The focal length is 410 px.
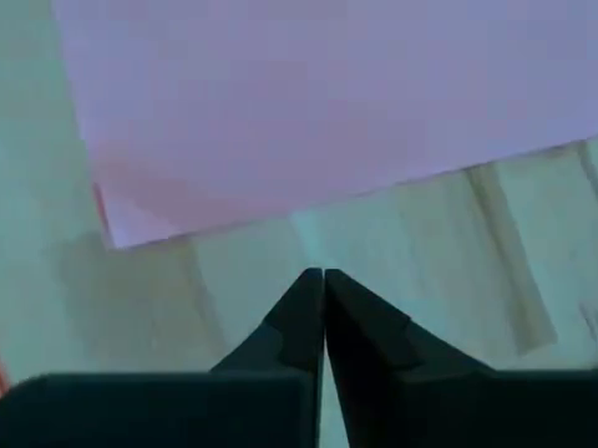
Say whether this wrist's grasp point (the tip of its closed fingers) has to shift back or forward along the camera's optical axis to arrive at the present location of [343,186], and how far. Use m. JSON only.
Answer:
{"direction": "forward", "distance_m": 0.046}

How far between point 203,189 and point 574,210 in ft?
0.483

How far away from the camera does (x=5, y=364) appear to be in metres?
0.139

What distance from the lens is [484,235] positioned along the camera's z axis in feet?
0.522

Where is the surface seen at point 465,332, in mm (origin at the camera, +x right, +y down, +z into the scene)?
(64, 42, 156)

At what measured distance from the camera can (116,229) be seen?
146mm

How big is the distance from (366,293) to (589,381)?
0.180 feet

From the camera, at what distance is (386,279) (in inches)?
6.09

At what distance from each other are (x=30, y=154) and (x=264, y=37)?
3.89 inches

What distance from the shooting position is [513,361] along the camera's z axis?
0.516 feet

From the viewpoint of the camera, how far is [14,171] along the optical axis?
145 mm

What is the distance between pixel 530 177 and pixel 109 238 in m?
0.165

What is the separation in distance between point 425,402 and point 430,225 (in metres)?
0.118

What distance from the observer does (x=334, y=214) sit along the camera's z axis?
0.154 metres

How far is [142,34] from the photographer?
0.153 metres

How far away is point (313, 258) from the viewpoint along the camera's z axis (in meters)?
0.153

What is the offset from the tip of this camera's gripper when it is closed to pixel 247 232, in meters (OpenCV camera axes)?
(-0.027, -0.016, 0.041)

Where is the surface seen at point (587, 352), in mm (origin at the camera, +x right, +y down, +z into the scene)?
(114, 51, 160)

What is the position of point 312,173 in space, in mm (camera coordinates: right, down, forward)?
(5, -19, 154)

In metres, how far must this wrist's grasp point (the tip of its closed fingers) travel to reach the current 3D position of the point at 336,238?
0.047

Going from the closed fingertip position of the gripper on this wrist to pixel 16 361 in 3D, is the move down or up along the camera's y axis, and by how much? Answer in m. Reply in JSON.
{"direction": "down", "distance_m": 0.030}

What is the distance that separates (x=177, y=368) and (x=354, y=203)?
0.296 feet
